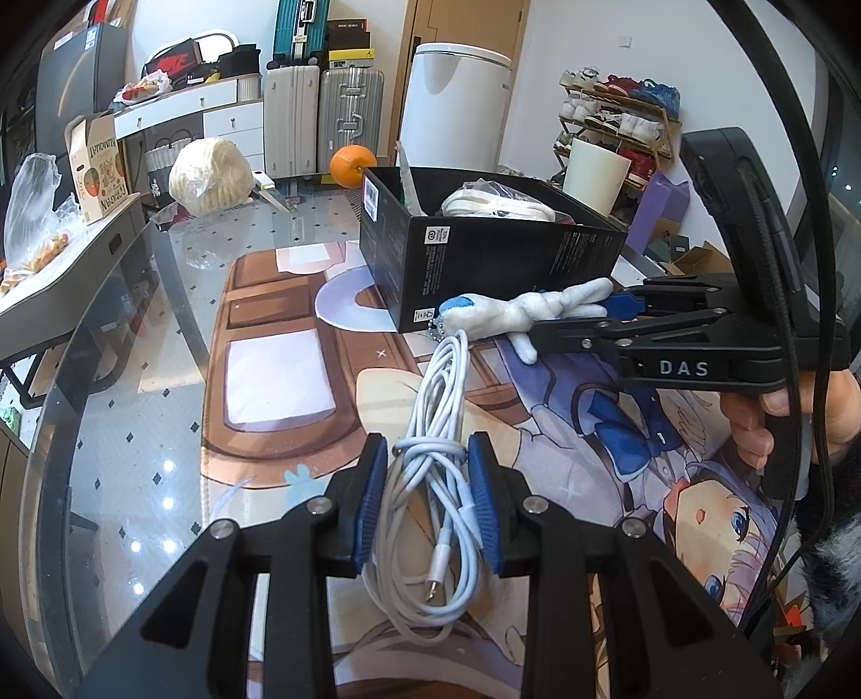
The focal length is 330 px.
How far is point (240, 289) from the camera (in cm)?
21.1
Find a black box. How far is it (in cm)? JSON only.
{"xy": [484, 258], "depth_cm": 17.9}
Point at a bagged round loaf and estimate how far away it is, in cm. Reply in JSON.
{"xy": [210, 175], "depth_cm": 27.6}
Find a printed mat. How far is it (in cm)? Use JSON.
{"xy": [280, 376], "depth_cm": 16.3}
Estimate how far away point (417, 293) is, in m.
0.181
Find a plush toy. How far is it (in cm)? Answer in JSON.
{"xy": [516, 315], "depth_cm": 18.4}
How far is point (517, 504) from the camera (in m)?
0.078
